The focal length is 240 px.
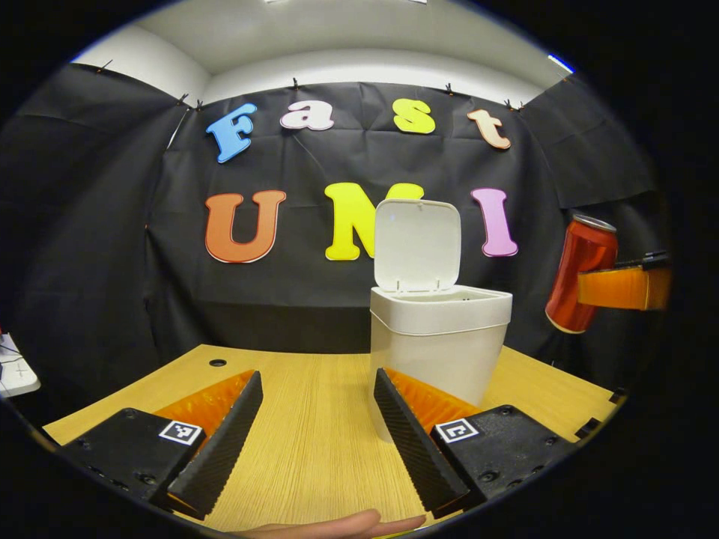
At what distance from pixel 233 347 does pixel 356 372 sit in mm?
430

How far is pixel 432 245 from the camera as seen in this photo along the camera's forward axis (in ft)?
1.47

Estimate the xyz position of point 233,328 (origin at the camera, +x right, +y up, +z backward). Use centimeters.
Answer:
(-41.2, -22.3, -68.9)

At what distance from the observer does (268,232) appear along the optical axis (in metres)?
0.73

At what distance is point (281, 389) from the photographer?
0.46 m

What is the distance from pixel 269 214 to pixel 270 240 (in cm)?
10.4

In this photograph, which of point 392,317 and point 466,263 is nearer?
point 392,317

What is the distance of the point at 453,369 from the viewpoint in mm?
275

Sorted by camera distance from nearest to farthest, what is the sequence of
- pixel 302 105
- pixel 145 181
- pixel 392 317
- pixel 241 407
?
pixel 241 407, pixel 392 317, pixel 145 181, pixel 302 105

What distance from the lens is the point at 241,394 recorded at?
0.10 m

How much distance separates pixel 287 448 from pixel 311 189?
80.4 centimetres

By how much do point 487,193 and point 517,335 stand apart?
1.919ft

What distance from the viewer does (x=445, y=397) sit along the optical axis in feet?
0.34

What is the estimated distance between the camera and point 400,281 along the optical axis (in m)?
0.45

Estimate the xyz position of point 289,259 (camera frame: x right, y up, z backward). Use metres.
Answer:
(-0.220, 0.037, -0.733)

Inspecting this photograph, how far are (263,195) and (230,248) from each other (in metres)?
0.23

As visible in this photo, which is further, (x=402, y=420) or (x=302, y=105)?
(x=302, y=105)

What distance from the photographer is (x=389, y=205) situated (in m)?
0.42

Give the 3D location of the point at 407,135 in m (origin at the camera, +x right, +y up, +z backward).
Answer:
(0.217, 0.606, -0.815)

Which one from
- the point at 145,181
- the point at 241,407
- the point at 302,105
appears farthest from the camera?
the point at 302,105

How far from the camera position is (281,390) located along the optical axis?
45.6 centimetres

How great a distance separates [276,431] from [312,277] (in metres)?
0.52

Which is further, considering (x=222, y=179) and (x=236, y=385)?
(x=222, y=179)
